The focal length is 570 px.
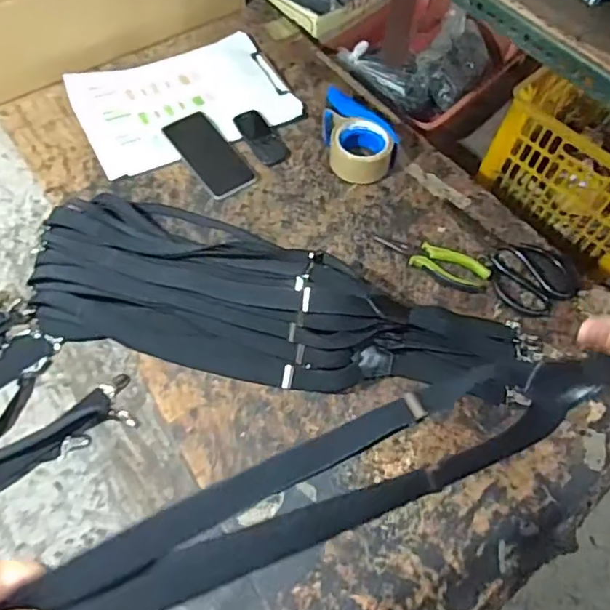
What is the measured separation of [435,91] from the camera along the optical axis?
1065 millimetres

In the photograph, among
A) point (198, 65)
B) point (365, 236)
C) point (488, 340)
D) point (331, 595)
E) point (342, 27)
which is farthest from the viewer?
point (342, 27)

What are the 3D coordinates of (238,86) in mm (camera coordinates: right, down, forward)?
(-112, -370, 935)

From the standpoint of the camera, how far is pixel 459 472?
0.418 m

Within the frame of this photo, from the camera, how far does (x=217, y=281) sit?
0.712m

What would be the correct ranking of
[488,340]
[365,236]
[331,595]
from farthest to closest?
[365,236] → [488,340] → [331,595]

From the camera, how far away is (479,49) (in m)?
1.111

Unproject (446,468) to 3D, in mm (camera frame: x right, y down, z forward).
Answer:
(101, 115, 414)

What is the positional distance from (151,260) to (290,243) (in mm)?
195

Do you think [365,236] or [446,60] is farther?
[446,60]

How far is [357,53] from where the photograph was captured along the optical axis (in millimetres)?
1059

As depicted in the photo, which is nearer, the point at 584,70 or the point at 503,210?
the point at 584,70

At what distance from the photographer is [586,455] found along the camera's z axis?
2.171ft

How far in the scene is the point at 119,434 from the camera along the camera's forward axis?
665mm

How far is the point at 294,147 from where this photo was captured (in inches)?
34.88

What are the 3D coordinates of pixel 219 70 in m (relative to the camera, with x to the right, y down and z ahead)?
(-0.147, -0.407, 0.956)

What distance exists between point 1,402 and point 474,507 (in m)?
0.542

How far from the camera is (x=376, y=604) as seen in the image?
1.951 feet

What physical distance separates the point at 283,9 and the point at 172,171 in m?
0.458

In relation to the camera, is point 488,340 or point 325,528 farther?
point 488,340

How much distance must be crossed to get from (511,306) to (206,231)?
434 millimetres

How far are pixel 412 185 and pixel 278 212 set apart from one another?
21.1cm

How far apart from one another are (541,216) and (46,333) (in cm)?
76.8
